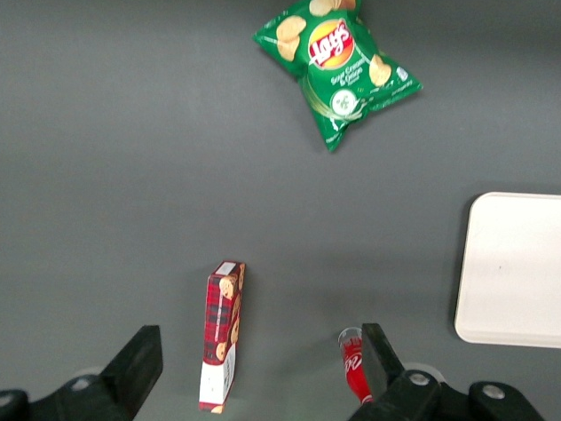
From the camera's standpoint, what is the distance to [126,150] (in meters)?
0.592

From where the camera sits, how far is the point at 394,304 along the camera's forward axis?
0.604 meters

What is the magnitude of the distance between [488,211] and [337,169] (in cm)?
26.4

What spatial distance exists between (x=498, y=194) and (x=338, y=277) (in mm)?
301

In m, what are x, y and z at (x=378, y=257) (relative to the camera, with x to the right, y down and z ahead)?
(0.170, 0.081, 0.594)

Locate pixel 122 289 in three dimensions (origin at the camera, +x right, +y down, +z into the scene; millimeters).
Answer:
(-287, 144, 626)

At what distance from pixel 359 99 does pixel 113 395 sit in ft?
1.596

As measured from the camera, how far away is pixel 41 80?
1.912ft

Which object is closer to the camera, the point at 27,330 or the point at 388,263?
the point at 388,263

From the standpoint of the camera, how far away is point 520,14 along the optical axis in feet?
1.749

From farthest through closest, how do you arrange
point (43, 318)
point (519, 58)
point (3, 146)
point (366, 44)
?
point (43, 318)
point (3, 146)
point (519, 58)
point (366, 44)

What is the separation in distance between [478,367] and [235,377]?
44.4 cm

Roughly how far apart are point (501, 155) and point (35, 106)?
78.7cm

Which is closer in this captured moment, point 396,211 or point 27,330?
point 396,211

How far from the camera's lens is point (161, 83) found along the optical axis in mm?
574

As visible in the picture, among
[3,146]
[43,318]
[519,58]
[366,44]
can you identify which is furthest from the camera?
[43,318]

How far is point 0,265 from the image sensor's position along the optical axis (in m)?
0.631

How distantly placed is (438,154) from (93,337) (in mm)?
701

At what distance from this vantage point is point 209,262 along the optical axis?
0.611 metres

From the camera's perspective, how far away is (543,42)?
1.761 ft

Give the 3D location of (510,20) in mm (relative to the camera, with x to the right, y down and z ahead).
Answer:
(359, -295, 535)

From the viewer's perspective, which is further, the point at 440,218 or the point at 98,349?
the point at 98,349

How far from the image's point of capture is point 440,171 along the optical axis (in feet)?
1.871
